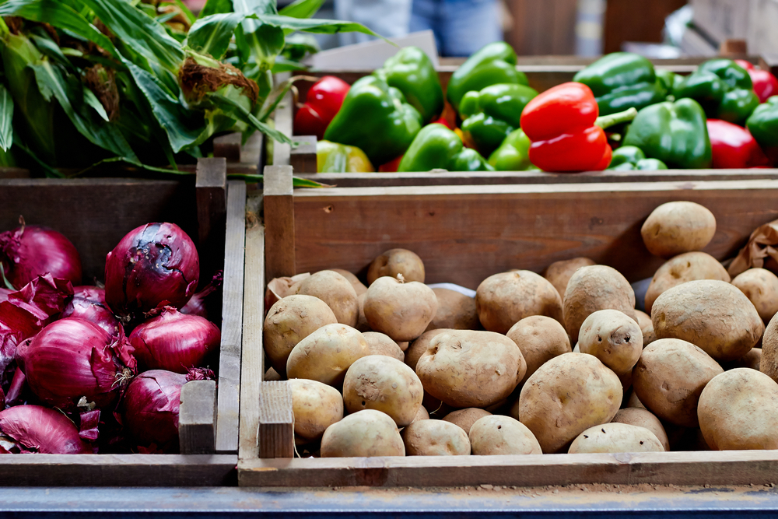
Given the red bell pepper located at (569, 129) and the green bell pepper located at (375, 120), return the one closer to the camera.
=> the red bell pepper
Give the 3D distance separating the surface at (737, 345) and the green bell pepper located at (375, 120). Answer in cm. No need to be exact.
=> 50 cm
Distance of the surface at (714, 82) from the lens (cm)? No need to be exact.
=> 115 cm
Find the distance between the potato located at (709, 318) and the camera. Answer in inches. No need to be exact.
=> 30 in
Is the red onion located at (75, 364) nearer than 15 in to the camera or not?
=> no
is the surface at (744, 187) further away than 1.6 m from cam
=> no
